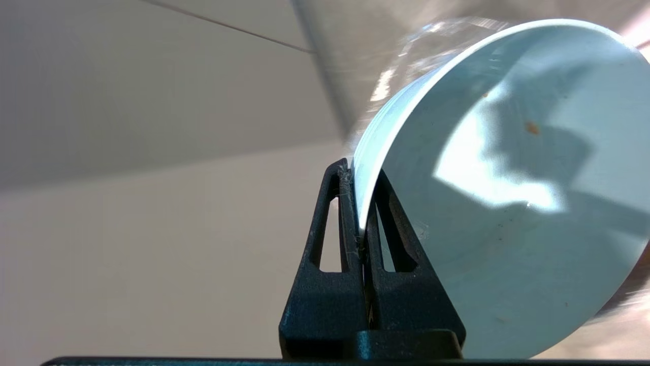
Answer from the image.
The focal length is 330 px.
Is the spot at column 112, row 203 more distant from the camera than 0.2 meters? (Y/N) Y
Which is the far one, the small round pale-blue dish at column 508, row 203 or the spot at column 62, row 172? the spot at column 62, row 172
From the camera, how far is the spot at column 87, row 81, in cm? 31.4 centimeters
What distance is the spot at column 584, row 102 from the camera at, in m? 0.165 meters
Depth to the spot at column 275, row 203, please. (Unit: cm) 43.6 centimeters
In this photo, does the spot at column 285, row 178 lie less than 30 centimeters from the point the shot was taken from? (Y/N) N
